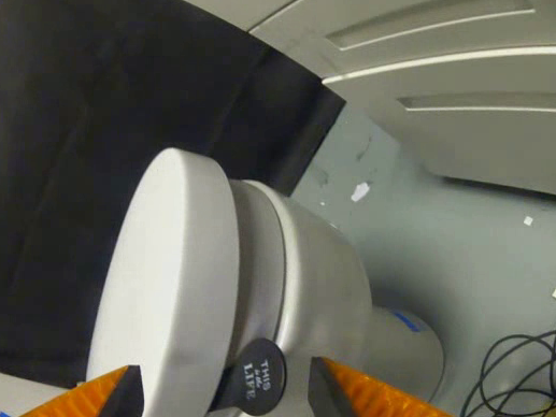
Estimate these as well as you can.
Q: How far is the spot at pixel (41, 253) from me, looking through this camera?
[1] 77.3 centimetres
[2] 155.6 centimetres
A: [1]
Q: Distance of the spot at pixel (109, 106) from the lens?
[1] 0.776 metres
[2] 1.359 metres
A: [1]
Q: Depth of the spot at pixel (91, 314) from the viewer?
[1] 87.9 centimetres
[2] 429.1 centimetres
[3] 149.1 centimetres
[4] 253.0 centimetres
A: [1]
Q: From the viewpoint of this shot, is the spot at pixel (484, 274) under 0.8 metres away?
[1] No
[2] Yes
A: [2]
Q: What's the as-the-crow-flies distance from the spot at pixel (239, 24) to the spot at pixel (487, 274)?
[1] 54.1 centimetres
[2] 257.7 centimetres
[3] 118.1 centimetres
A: [1]
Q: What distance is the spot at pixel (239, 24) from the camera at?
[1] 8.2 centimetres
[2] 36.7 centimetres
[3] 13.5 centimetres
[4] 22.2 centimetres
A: [2]
